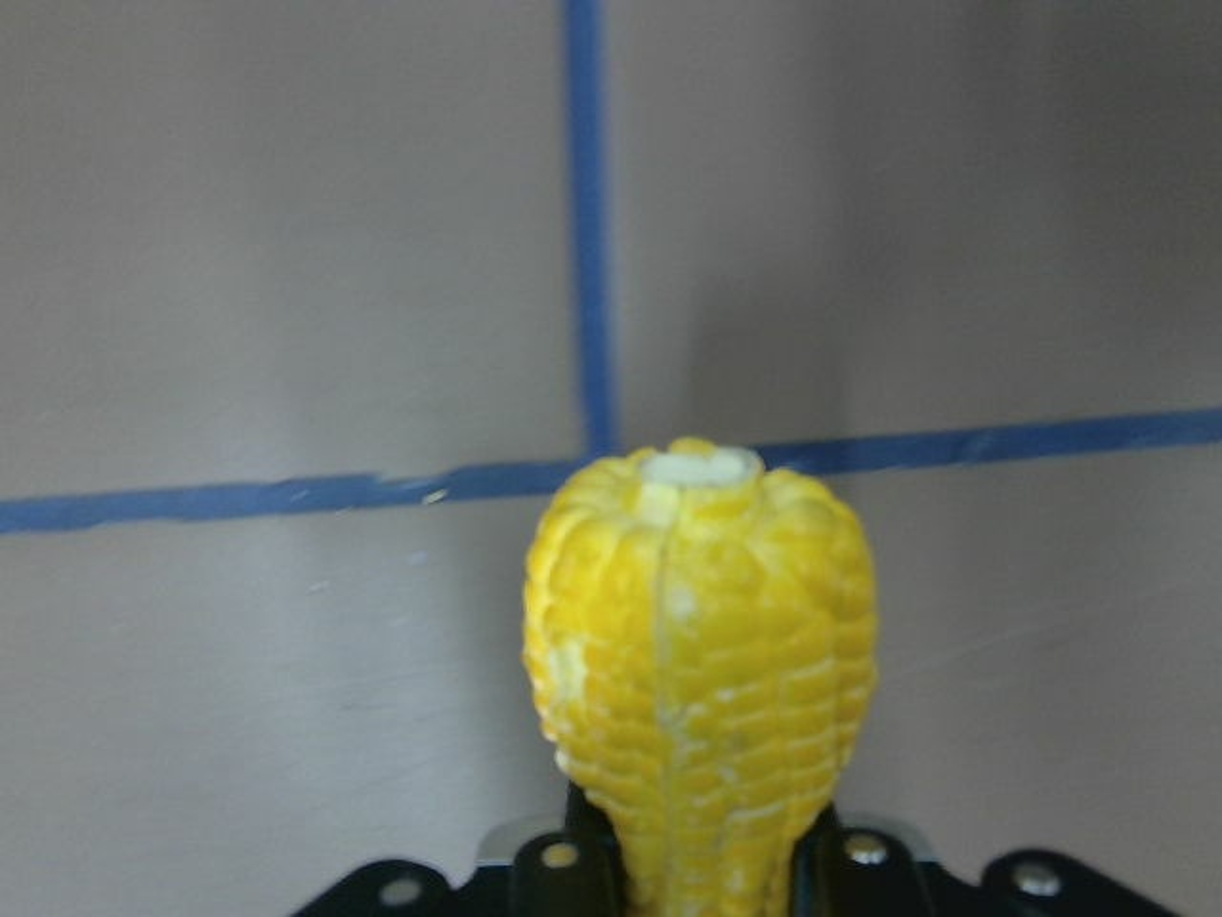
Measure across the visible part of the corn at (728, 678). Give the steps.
Real span ≈ 4.8 cm
Edge pixels: (531, 678), (875, 678)
Span in pixels = 875 - 531 = 344 px
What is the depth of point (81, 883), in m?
0.276
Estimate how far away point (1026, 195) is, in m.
0.234
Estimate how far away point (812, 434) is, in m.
0.248
